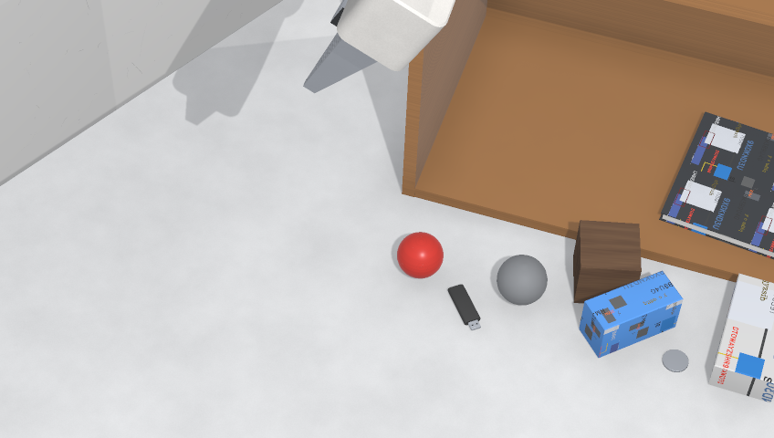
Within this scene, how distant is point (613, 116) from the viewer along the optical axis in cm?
142.0

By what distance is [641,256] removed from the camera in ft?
4.394

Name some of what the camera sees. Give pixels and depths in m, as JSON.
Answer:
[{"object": "box", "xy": [630, 314], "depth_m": 1.257}, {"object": "ball", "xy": [420, 255], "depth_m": 1.293}]

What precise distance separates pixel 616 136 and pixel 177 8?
1.336 ft

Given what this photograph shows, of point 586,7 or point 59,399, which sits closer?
point 59,399

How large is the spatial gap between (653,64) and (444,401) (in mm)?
393

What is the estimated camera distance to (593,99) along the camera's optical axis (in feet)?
4.699

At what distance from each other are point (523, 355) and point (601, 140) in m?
0.224

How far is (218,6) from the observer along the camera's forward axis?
153.5cm

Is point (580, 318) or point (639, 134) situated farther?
point (639, 134)

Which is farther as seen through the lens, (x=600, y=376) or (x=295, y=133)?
(x=295, y=133)

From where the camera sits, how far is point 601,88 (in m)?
1.440

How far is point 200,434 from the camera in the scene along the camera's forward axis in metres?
1.225

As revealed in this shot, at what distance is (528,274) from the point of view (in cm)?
127.9

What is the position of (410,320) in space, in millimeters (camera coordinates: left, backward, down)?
(-18, -1294, 79)

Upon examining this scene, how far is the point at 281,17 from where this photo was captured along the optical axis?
1.499 metres

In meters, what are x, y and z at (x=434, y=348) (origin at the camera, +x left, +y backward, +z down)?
(-0.036, -1.279, 0.099)

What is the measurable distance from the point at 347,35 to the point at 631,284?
49.6cm
